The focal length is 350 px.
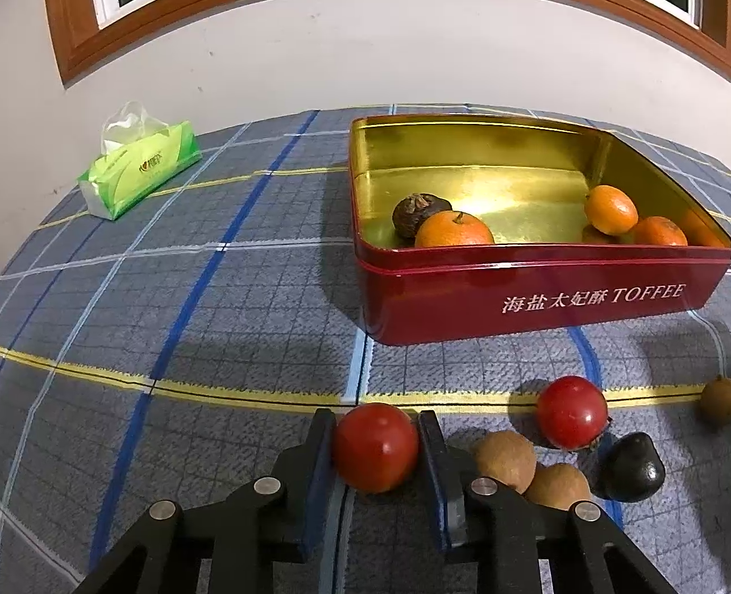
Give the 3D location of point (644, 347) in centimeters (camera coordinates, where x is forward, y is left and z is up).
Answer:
(13.7, -14.4, -2.2)

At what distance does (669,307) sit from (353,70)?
1.888ft

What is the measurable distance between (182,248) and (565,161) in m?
0.33

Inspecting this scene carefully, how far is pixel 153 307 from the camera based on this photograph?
19.0cm

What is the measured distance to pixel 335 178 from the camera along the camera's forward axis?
281 mm

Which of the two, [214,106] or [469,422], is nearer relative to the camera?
[469,422]

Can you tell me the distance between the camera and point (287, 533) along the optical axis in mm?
60

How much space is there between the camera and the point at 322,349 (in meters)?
0.16

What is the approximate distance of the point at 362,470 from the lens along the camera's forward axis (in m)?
0.10

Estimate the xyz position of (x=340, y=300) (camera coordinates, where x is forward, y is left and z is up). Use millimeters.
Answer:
(178, 13, -2)

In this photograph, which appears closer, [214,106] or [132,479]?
[132,479]

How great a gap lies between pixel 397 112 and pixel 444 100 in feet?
0.63

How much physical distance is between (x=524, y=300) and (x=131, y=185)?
0.37 metres

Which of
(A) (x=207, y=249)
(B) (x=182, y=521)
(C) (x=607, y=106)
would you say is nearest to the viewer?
(B) (x=182, y=521)

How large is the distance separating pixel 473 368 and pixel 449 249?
0.179 ft

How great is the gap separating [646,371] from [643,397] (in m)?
0.02

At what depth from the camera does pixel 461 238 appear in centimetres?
15.6

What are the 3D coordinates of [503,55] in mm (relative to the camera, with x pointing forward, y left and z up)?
(474, -237, 433)

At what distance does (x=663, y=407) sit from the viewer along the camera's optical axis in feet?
0.37

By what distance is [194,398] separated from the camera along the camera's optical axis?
0.14m

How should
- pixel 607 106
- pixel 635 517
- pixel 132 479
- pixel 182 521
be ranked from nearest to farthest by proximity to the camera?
pixel 182 521 < pixel 635 517 < pixel 132 479 < pixel 607 106

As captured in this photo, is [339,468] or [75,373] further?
[75,373]

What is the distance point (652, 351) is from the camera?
134 mm
